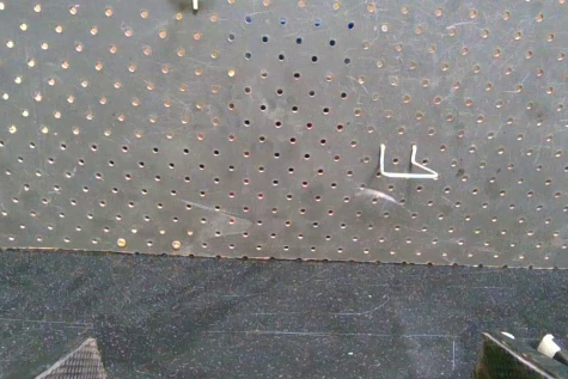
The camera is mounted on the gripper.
Input: Suppose you drive the end effector forward by 5in. Would you still come up short of the pegboard seen at <139, 126>? (yes/no)
Output: yes
Input: Figure out whether the pegboard seen at <139, 126> lies left or right of the hand.
Output: left
